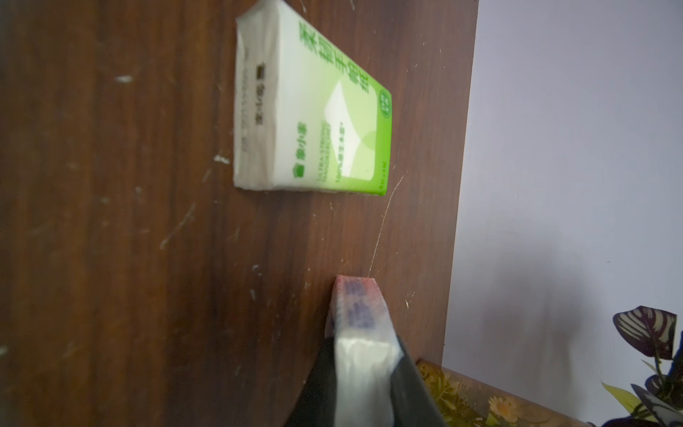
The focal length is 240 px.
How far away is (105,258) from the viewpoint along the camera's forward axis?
0.064 m

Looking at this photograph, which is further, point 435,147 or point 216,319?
point 435,147

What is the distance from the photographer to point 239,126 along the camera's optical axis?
8.4 cm

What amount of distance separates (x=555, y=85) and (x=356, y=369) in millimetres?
489

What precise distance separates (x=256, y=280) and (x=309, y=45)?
87 mm

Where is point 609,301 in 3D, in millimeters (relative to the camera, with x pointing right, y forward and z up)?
(347, 317, -107)

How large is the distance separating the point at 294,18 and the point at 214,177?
5.5cm

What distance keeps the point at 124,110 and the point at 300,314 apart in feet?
0.343

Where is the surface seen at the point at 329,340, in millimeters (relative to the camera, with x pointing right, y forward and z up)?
(-7, 86, -42)

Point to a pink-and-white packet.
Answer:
[360,321]

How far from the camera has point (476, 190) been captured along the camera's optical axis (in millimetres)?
405

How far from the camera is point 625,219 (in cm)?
31.5

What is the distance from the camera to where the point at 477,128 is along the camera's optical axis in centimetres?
41.5

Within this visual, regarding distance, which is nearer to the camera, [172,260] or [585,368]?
[172,260]

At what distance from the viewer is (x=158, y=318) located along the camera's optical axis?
0.247 feet

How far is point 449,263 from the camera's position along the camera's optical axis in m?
0.391

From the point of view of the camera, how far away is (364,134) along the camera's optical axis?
0.344ft

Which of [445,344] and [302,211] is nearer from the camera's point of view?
[302,211]
